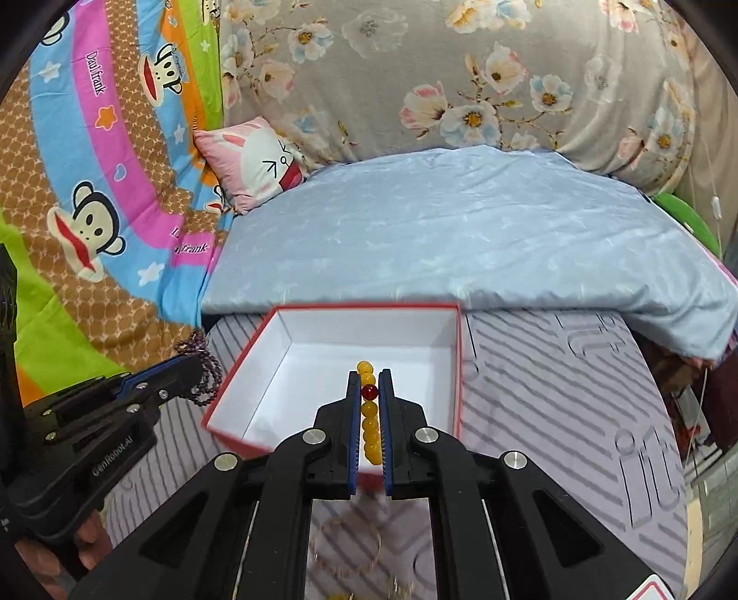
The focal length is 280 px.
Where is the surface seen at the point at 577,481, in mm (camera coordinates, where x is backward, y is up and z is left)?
(-172, -153, -186)

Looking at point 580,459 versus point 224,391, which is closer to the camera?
point 580,459

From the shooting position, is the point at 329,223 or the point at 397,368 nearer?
the point at 397,368

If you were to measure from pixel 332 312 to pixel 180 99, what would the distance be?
832 millimetres

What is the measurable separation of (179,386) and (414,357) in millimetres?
257

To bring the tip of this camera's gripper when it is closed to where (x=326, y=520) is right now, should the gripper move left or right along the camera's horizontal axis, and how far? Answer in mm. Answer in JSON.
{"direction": "left", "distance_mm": 40}

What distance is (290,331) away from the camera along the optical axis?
1.238 feet

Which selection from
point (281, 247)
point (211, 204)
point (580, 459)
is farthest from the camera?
point (211, 204)

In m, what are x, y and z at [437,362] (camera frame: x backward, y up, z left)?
(-0.319, -0.059, -0.077)

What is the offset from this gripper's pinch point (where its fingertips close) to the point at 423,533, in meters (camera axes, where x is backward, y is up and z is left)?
(-0.051, -0.146, -0.042)

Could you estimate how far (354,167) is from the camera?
3.077ft

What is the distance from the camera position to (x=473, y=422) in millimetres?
251

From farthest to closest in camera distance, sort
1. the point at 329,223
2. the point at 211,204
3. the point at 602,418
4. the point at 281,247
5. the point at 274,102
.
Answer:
the point at 274,102 → the point at 211,204 → the point at 329,223 → the point at 281,247 → the point at 602,418

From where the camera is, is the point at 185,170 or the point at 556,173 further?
the point at 556,173

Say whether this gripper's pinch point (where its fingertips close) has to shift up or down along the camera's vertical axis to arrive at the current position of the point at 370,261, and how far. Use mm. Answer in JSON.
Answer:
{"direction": "up", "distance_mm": 115}

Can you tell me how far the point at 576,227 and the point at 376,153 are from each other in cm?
80.0

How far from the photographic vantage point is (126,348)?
0.363 metres

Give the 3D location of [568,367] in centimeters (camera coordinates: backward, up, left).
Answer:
(-26.6, -6.5, -22.6)

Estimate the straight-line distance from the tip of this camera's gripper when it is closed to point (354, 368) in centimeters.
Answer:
21.0

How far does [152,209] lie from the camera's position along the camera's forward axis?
515 mm

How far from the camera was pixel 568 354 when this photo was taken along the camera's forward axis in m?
0.280

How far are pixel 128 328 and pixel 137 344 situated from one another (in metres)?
0.035

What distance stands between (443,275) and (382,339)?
0.124m

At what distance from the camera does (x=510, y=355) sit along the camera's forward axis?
30.1 cm

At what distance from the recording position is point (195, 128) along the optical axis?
65.7 cm

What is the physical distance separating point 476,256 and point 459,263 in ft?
0.112

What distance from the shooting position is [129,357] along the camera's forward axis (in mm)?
365
